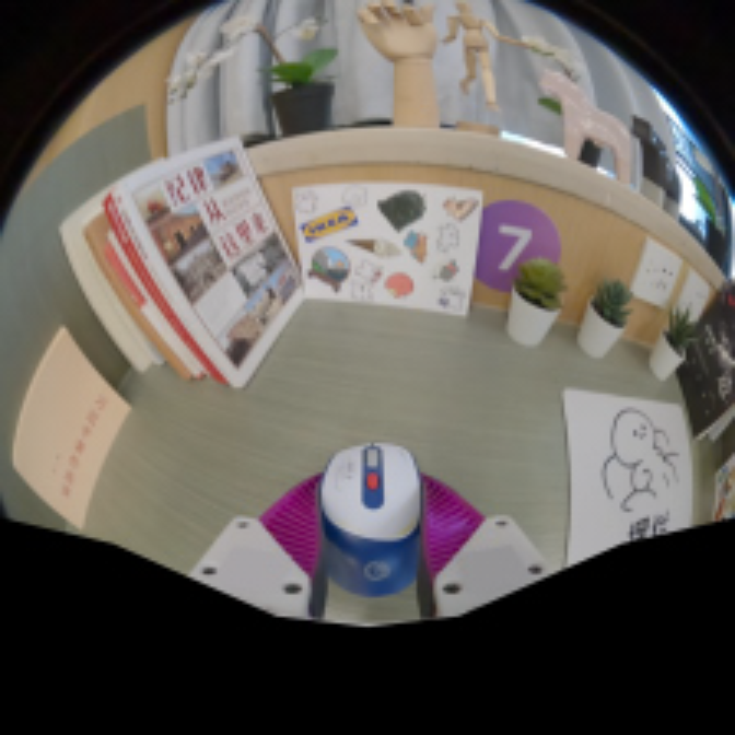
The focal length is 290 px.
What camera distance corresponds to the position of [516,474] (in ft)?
0.664

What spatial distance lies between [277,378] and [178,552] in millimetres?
207

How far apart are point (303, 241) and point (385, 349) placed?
6.47 inches

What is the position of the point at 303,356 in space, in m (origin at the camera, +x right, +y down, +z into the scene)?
(-0.069, -0.011, 0.304)

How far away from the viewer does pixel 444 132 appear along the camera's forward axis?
0.633 ft

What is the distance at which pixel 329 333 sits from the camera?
12.74 inches

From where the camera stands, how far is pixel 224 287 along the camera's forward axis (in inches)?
9.70

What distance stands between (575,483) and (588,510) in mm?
31

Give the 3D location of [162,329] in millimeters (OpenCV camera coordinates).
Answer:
(-213, -38, 240)

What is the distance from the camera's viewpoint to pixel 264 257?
0.295m

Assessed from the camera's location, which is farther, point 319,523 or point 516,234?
point 516,234

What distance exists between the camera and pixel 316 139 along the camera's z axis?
0.223 metres

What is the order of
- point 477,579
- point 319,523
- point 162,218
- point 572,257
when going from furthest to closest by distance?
point 572,257 → point 162,218 → point 319,523 → point 477,579

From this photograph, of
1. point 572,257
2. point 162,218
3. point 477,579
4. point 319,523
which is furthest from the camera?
point 572,257

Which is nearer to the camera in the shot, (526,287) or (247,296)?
(526,287)

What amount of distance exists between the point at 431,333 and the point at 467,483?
0.169 meters

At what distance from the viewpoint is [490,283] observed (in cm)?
31.0

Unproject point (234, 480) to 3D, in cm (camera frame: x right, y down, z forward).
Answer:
(-11.6, 9.9, 21.6)

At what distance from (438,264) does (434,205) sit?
0.067 m

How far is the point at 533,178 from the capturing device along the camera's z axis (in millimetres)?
199

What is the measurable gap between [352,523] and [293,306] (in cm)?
29.0

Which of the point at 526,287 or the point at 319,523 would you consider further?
the point at 526,287

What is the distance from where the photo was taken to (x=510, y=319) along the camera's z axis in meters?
0.292
